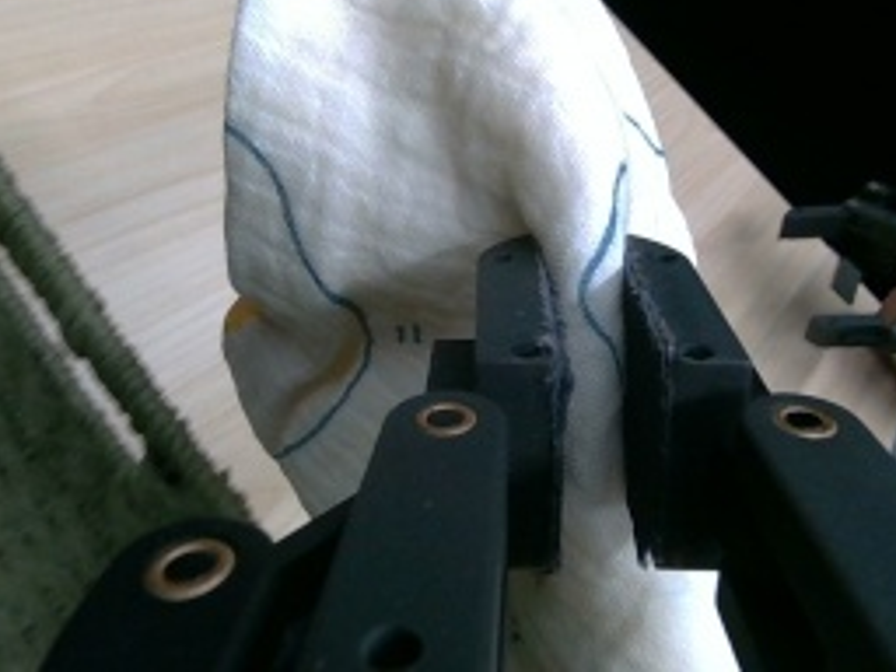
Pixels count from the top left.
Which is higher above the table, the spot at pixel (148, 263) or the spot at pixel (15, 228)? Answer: The spot at pixel (15, 228)
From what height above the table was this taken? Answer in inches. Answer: About 11.3 inches
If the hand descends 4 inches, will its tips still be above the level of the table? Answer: Yes
